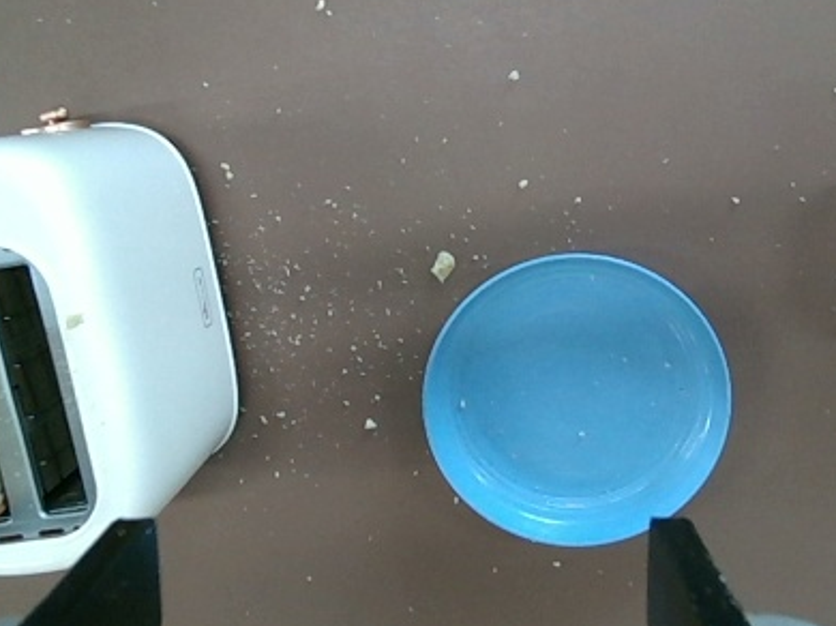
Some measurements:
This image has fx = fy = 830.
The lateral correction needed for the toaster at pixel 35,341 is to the left.
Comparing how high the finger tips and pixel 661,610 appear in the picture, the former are higher.
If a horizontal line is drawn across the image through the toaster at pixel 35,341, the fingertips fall below it.
